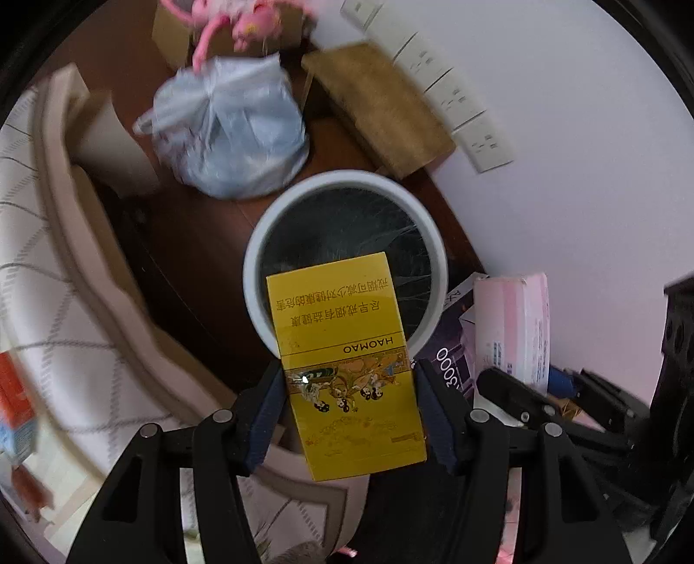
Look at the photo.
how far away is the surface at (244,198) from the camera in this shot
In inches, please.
Looks like 19.7 inches.
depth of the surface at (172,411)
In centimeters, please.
Roughly 16.1 centimeters from the viewpoint.
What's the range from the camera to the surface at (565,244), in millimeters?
It's 346 millimeters away.
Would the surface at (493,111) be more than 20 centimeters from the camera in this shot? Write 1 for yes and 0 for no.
1
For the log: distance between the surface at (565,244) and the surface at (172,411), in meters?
About 0.574 meters apart.
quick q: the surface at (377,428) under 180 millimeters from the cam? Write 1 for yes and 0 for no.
1
